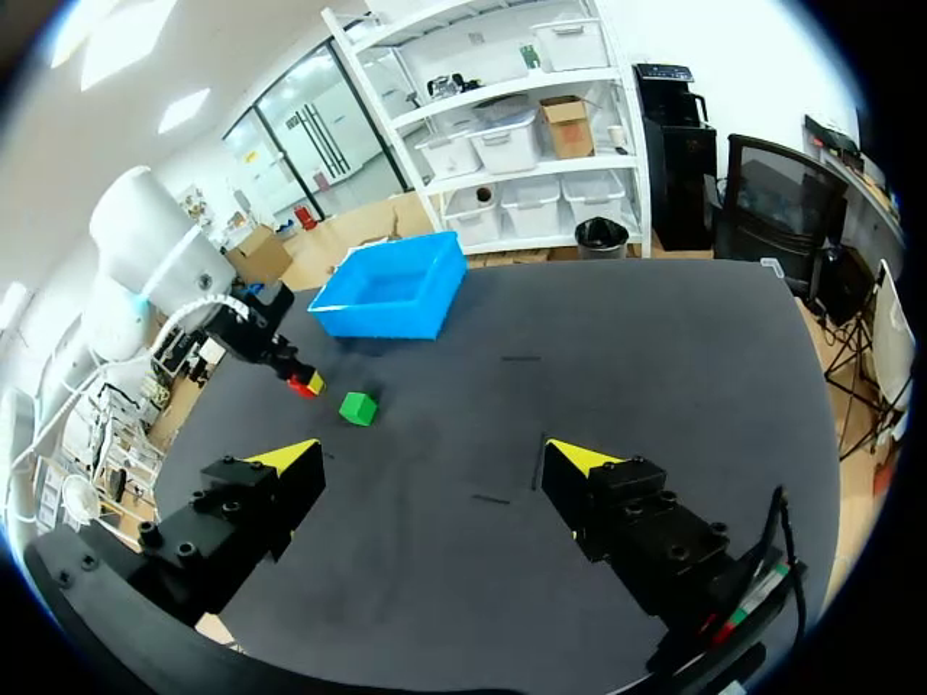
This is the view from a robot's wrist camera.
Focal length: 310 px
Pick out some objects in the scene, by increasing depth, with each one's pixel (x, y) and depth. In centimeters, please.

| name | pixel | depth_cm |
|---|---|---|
| green cube | [358, 409] | 34.7 |
| blue plastic bin | [406, 288] | 52.9 |
| cardboard box | [567, 119] | 93.1 |
| clear plastic storage box | [510, 144] | 107.9 |
| white storage shelf | [548, 165] | 113.0 |
| clear plastic storage box | [597, 193] | 120.3 |
| black trash can | [597, 238] | 125.5 |
| clear plastic storage box | [451, 155] | 130.0 |
| clear plastic storage box | [530, 204] | 134.5 |
| clear plastic storage box | [475, 222] | 152.8 |
| white storage shelf | [507, 242] | 155.2 |
| cardboard box | [261, 257] | 290.2 |

